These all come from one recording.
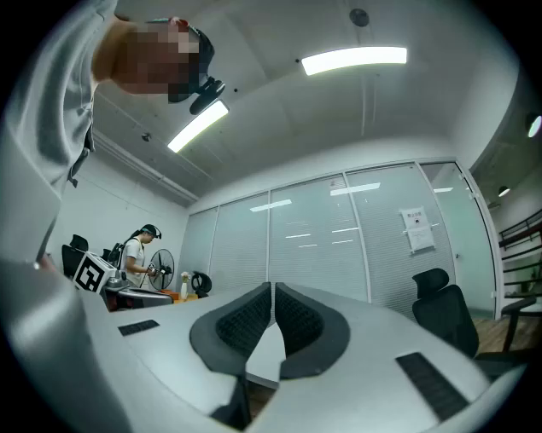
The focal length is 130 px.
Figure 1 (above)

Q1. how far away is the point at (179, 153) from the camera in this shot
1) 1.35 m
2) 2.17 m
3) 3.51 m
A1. 2

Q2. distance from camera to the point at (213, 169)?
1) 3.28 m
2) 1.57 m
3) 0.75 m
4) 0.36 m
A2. 1

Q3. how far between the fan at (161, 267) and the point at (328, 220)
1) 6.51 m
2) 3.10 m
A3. 2

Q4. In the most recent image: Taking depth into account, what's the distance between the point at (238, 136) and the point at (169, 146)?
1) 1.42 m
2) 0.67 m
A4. 1

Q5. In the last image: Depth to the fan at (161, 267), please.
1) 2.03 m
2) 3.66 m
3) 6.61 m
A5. 1

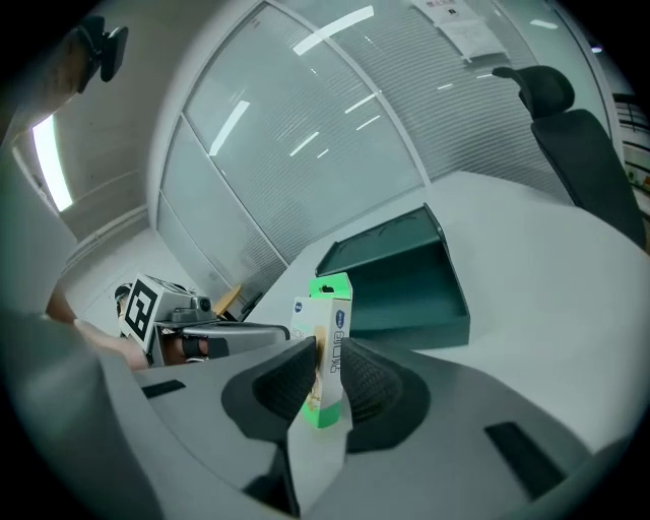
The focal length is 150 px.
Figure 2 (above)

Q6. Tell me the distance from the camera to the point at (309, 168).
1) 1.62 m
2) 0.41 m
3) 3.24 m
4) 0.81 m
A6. 4

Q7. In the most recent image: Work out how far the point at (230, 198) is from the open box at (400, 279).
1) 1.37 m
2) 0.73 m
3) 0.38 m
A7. 1

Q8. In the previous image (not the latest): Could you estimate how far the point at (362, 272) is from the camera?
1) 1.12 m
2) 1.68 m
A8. 1

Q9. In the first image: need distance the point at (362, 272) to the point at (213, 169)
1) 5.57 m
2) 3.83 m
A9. 2

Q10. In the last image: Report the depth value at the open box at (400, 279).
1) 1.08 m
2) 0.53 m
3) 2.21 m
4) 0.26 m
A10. 4

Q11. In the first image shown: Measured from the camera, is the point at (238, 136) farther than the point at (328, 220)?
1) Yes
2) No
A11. 1

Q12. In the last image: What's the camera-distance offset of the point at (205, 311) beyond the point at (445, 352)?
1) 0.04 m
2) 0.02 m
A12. 1

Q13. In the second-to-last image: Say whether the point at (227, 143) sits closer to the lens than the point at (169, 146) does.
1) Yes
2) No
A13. 2

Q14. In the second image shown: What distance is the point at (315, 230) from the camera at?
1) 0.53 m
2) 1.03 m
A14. 2

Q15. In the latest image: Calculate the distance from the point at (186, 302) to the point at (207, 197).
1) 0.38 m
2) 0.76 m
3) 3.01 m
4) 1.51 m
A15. 4

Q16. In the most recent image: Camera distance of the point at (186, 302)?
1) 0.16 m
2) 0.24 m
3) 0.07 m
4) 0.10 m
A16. 1

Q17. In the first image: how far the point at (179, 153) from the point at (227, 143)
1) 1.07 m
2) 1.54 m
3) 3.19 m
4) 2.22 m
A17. 1

